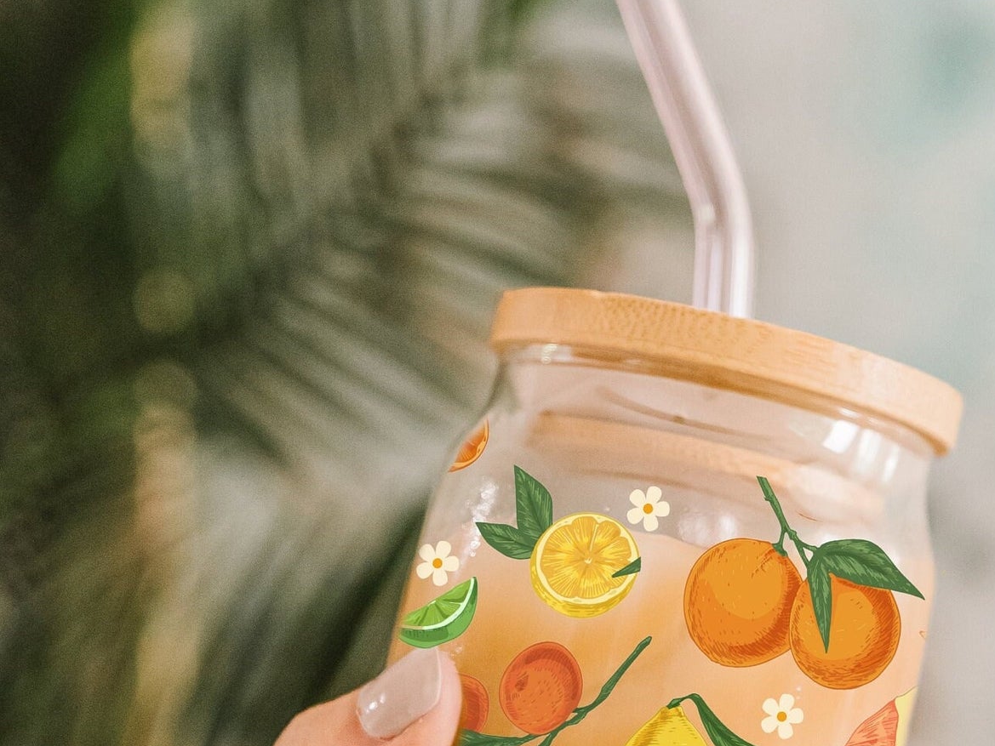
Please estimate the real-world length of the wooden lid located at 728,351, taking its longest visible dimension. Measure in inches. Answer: approx. 2.4 in
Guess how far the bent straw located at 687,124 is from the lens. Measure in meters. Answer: approx. 0.310 m
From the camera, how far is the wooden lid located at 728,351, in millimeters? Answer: approx. 277 mm
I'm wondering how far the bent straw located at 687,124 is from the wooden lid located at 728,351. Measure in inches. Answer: approx. 2.0 in
